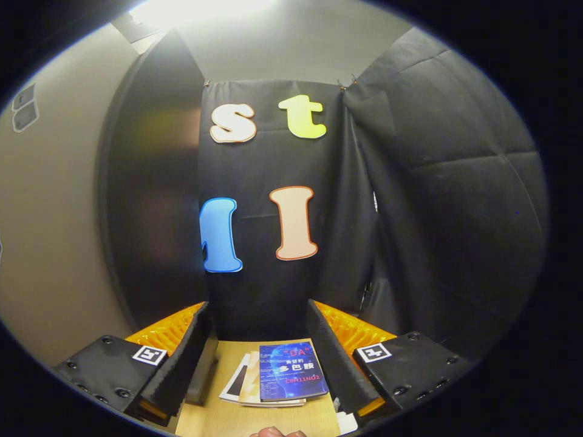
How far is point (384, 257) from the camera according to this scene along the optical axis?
65.5cm

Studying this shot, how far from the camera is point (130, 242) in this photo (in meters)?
0.186

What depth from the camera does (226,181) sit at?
63.4 cm

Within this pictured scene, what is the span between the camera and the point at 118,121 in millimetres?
139

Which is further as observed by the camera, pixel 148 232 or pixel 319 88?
pixel 319 88

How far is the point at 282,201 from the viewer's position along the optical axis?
0.684 m

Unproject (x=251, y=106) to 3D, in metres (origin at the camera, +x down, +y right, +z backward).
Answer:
(-0.514, -0.141, -0.657)

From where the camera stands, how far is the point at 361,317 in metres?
0.689

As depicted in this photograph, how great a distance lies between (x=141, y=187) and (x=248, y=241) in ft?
1.537

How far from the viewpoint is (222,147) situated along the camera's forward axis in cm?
62.7

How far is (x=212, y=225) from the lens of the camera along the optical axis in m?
0.604

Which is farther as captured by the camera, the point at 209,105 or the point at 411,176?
the point at 209,105

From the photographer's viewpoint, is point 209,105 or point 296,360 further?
point 209,105

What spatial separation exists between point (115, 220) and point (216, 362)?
1.954 ft

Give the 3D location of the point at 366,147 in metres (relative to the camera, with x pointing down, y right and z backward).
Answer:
(-0.312, 0.303, -0.682)

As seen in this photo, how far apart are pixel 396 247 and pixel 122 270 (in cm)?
70.1

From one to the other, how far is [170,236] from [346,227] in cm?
60.6
